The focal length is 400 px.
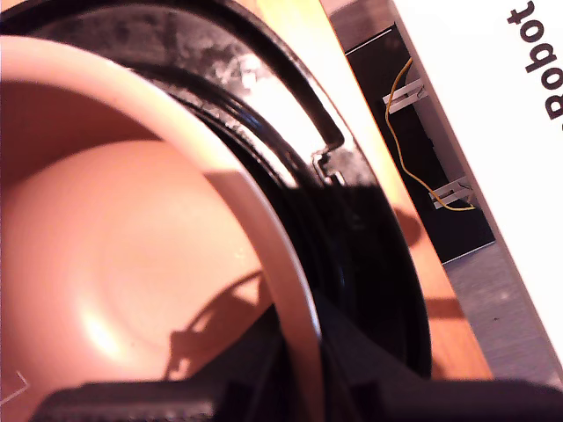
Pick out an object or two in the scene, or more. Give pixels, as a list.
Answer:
- white board (493, 132)

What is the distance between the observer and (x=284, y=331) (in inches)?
3.98

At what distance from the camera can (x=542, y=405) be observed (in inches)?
2.04

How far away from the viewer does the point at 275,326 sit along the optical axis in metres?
0.10

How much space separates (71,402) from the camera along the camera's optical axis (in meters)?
0.06

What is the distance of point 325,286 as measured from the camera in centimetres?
14.7

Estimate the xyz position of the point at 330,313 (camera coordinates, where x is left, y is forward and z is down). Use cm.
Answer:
(-1.3, 11.0, 2.9)

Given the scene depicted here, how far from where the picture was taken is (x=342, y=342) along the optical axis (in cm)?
9.4

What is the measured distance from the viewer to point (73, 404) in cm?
5.6

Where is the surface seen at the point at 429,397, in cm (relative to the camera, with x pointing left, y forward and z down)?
(-2.0, 5.5, 2.6)

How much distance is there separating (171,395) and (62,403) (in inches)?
0.60

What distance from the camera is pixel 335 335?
9.7 cm
